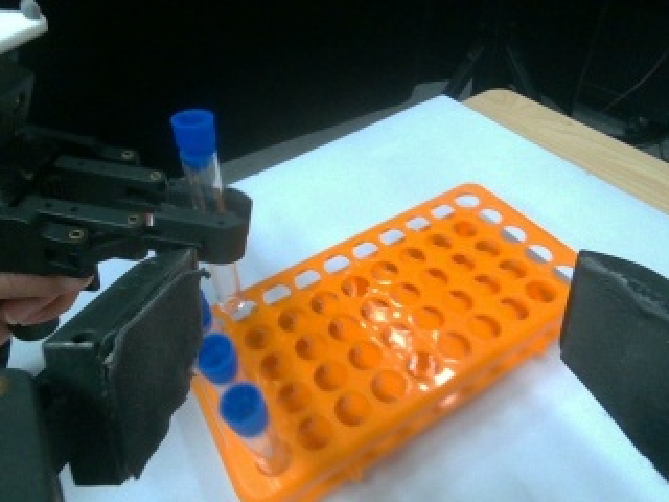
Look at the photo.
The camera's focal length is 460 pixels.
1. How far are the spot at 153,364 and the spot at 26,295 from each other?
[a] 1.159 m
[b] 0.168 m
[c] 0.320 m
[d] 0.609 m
b
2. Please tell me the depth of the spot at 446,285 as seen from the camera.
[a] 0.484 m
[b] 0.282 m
b
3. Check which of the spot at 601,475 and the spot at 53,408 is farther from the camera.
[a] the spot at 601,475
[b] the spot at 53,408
a
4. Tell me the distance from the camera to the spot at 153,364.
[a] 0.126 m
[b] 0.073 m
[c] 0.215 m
b
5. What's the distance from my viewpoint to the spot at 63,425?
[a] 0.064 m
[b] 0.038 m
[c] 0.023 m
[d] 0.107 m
a
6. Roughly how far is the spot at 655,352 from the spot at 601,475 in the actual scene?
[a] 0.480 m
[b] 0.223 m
b
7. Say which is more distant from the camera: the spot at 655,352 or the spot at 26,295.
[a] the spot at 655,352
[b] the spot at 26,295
b
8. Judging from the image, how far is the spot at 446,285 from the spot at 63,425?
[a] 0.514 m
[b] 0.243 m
b
